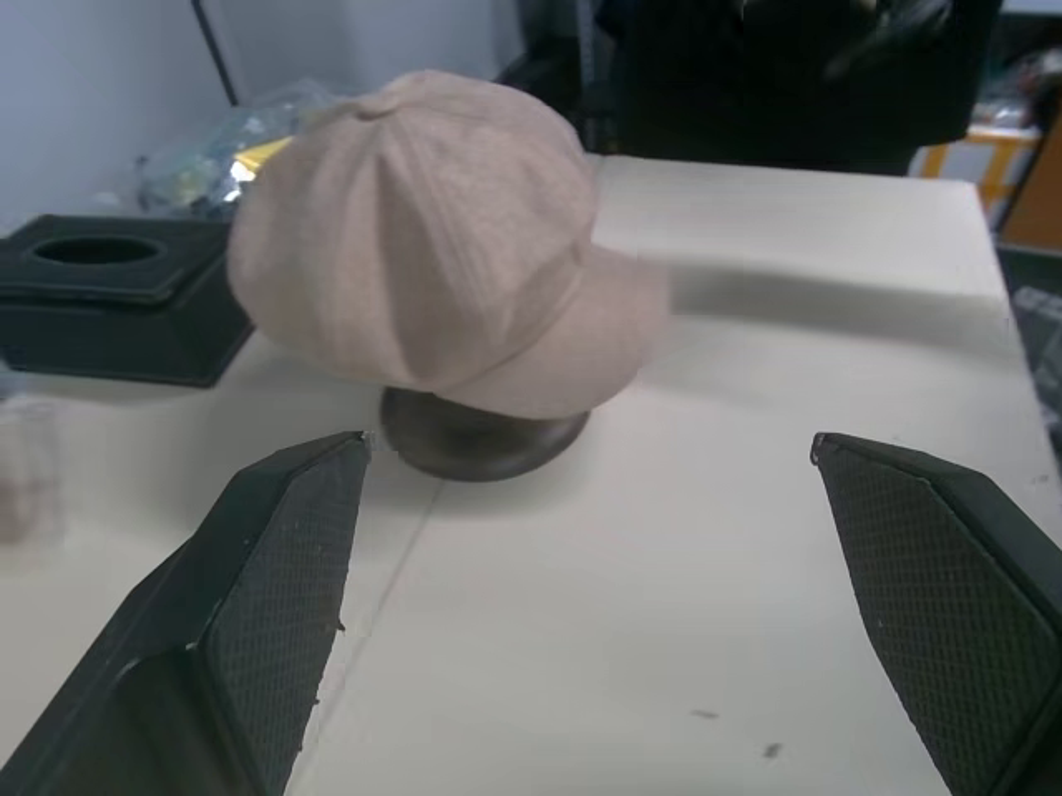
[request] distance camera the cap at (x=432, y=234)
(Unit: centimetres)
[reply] About 28.5 cm.
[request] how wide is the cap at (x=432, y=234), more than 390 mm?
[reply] No.
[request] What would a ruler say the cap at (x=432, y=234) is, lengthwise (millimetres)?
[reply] I make the cap at (x=432, y=234) about 226 mm.
